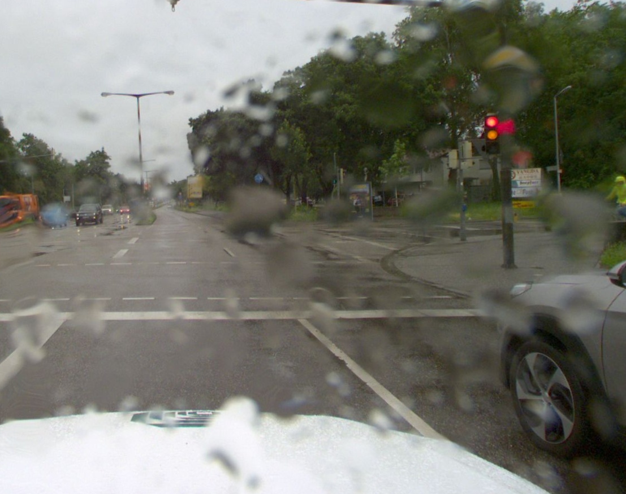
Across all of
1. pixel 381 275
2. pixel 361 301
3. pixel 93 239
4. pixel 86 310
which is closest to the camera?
pixel 86 310

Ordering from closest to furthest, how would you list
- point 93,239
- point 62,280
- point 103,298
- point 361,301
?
point 103,298 < point 361,301 < point 62,280 < point 93,239

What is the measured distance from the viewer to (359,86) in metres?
44.8

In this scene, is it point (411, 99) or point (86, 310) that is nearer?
point (86, 310)

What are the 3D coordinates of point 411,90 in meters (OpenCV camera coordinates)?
(7.11, -11.97, 44.70)

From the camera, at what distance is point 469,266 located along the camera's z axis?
1325 centimetres

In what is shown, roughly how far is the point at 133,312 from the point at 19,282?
4082 mm

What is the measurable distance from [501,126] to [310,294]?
45497 mm

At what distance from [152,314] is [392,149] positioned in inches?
1627

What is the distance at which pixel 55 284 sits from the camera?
983cm

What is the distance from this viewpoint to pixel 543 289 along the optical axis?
3.82 m

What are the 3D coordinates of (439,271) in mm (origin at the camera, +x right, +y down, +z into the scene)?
(2523, 480, 12898)

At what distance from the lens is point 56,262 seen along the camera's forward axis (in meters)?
13.3

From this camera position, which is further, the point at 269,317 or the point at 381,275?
the point at 381,275

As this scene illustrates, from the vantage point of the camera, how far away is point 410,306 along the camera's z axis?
875 cm

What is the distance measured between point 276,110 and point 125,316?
40235 millimetres

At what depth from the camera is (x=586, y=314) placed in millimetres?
3500

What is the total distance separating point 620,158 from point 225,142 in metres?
27.0

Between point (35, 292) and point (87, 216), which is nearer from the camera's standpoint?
point (35, 292)

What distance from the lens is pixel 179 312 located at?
7588 millimetres

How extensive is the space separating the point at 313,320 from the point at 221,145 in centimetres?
4319

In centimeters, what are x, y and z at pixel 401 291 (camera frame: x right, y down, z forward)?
(142, 74, 1042)

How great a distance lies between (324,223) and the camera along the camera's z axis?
34468 millimetres
